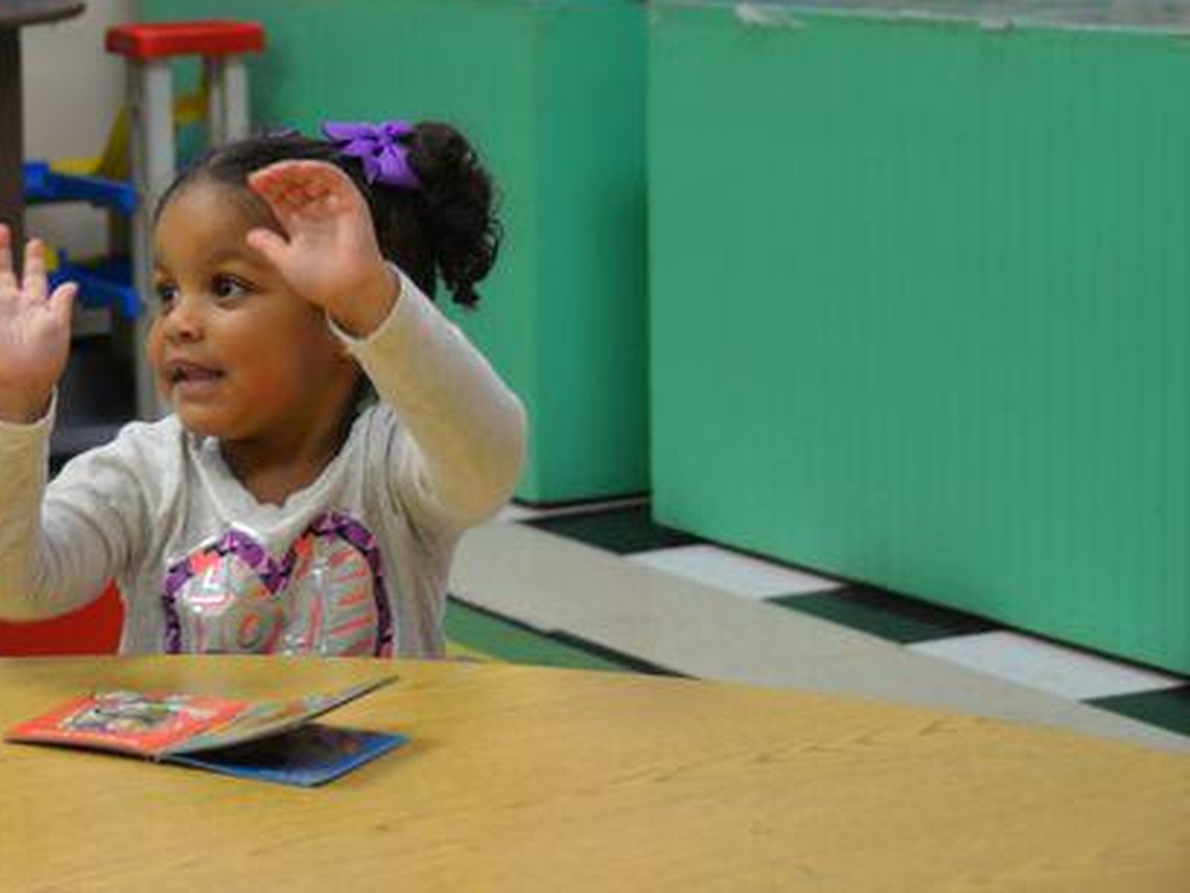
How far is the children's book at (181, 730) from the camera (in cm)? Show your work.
Opposite edges: (6, 738), (402, 743)
Physical size: about 17.3 cm
Size in the image = sqrt((402 - 6)^2 + (743 - 738)^2) = 396 px
Focal length: about 2840 px
Depth = focal length * physical size / size in the image = 2840 * 17.3 / 396 = 124.1 cm
